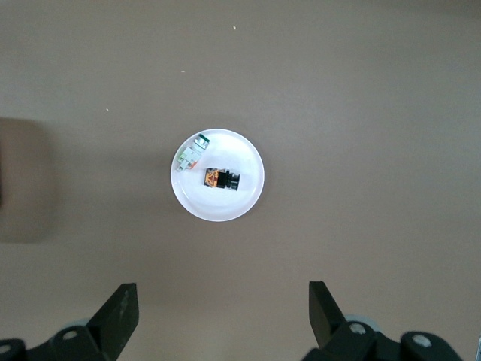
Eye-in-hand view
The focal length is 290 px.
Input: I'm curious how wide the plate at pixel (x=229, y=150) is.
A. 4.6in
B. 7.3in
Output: B. 7.3in
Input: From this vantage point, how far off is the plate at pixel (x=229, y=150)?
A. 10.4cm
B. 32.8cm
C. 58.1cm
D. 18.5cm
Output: C. 58.1cm
